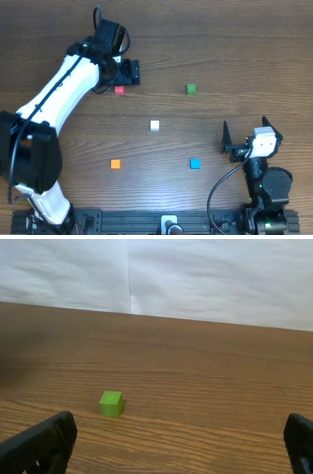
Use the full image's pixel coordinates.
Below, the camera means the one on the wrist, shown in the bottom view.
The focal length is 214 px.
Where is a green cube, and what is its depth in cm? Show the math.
Pixel: (111, 403)
Opposite edges: (110, 415), (112, 391)
Size in pixels = sqrt((112 - 110)^2 + (415 - 391)^2) = 24 px
Physical size ≈ 3.6 cm
Distance from the camera = focal length * physical size / size in pixels = 214 * 3.6 / 24 = 32.1 cm
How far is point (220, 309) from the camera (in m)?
0.61
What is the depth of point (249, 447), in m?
0.29
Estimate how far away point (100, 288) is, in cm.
61.9
